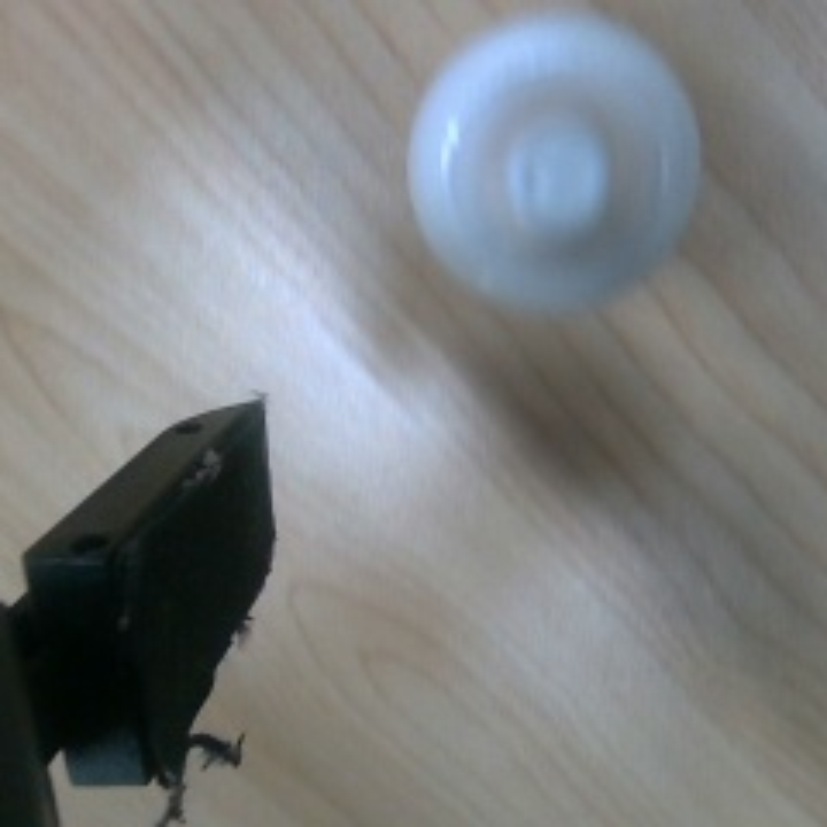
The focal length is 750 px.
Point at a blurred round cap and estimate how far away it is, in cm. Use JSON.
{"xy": [553, 163], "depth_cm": 12.3}
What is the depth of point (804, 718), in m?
0.155
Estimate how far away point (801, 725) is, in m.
0.156
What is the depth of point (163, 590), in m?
0.070
